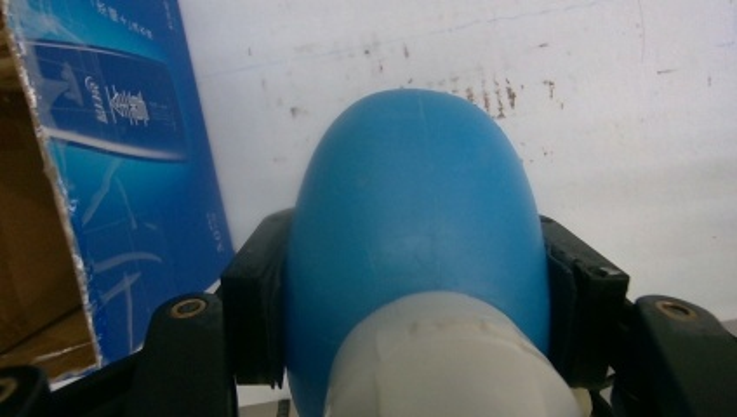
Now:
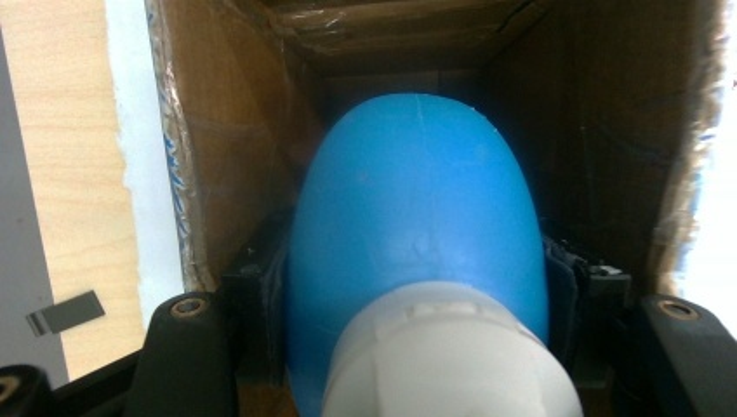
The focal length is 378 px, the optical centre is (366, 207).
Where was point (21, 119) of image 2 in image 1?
out of view
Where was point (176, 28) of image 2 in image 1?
out of view
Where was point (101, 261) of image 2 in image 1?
out of view
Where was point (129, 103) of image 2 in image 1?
out of view
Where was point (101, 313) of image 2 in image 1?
out of view
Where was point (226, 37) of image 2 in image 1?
out of view
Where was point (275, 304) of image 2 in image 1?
on the gripper
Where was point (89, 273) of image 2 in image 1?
out of view
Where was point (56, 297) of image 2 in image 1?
out of view
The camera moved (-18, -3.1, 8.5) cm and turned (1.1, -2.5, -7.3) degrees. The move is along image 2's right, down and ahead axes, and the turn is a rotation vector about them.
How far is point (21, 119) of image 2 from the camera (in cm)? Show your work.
In image 1: out of view, so can't triangulate
Depth ≈ 25.2 cm
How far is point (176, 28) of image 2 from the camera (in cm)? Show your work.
In image 1: out of view, so can't triangulate
Depth ≈ 7.3 cm
